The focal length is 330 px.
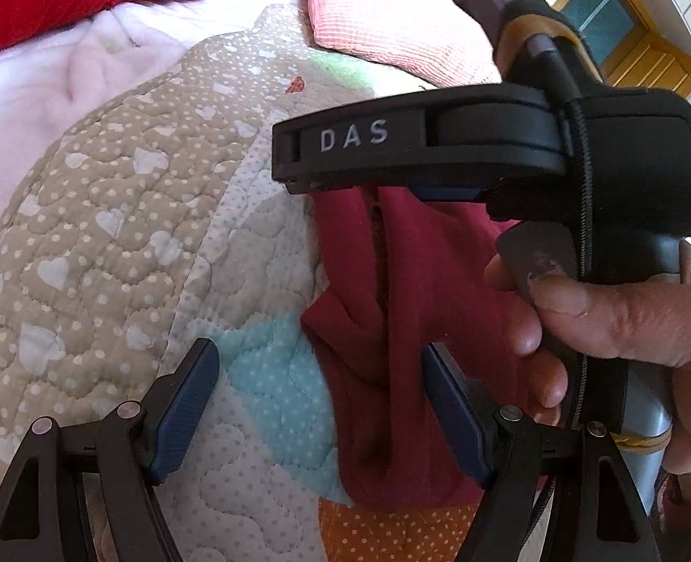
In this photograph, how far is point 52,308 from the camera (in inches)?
3.11

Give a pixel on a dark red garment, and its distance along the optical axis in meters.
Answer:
[392, 343], 0.119 meters

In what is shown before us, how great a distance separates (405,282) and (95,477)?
0.438 feet

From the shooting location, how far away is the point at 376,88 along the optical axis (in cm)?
29.8

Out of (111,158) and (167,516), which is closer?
(167,516)

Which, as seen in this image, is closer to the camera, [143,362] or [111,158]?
[143,362]

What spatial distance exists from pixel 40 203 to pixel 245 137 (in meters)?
0.121

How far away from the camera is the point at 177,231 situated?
0.123 m

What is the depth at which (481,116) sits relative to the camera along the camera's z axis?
0.061 m

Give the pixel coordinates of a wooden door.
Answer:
[641,45]

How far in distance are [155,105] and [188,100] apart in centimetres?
2.4

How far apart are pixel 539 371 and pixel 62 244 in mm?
179

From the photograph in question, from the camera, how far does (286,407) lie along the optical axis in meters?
0.114

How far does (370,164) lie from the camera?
7.8 centimetres

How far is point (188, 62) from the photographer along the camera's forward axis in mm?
182

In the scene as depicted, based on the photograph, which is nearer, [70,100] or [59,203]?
[59,203]

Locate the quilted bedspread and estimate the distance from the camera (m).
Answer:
(110, 248), 0.102 m

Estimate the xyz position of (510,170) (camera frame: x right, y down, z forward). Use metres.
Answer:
(0.037, -0.024, 0.063)

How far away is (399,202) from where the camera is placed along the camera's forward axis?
0.495ft

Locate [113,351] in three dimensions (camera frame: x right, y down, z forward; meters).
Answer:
(-0.077, 0.025, 0.088)
